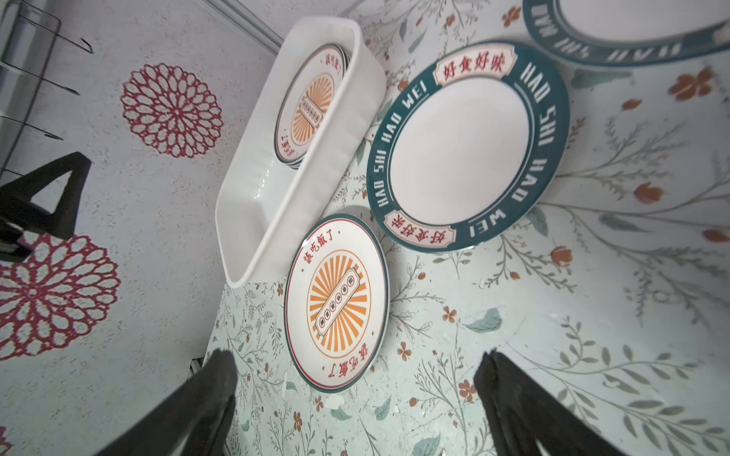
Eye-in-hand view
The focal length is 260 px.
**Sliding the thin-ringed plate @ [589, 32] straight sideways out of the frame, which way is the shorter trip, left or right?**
right

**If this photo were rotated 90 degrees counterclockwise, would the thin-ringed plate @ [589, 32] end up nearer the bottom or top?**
top

